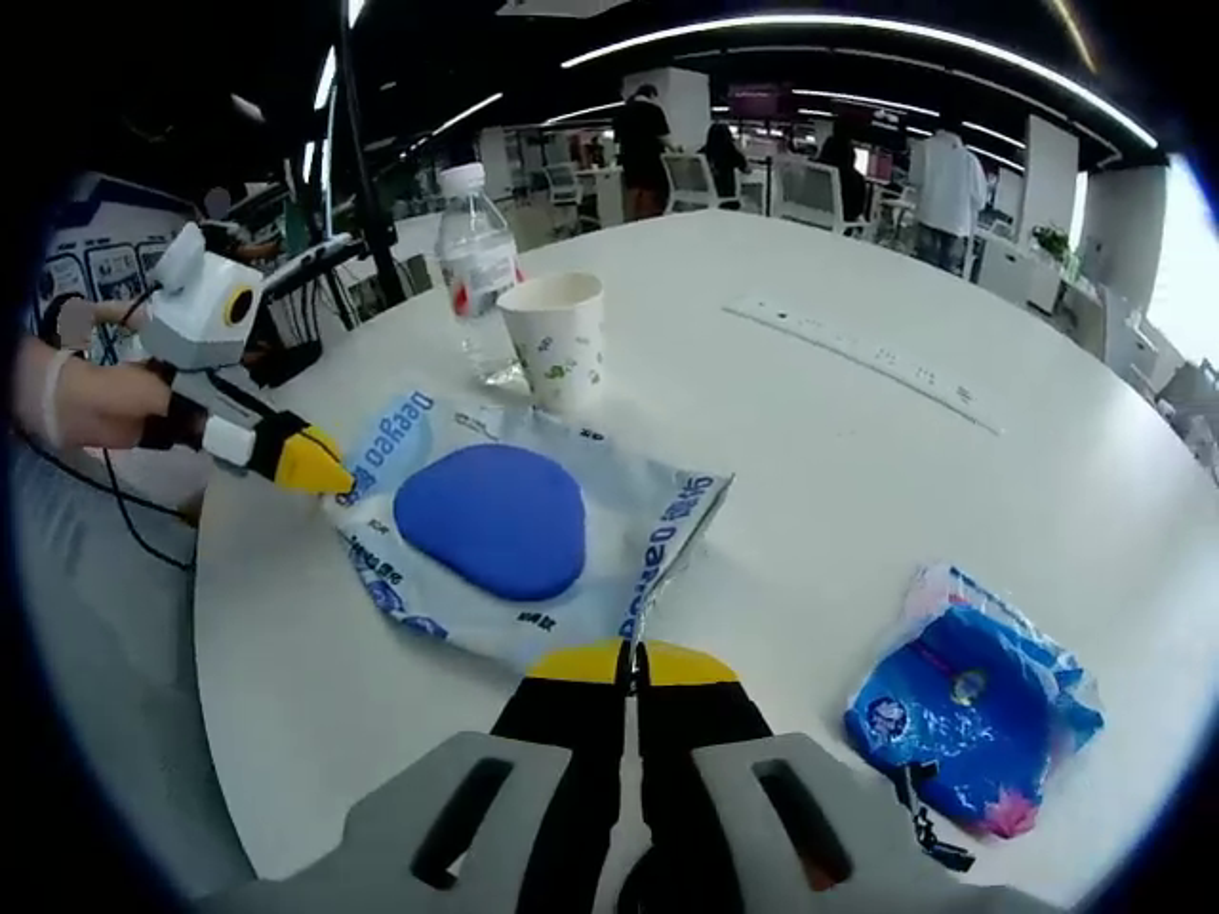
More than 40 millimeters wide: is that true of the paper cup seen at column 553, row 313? yes
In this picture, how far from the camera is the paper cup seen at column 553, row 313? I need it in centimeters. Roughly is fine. 22 centimeters or so.
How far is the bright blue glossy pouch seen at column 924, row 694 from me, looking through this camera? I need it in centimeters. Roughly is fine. Looks like 11 centimeters.
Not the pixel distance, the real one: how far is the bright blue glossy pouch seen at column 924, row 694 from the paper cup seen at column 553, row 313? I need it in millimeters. I'd say 267 millimeters.
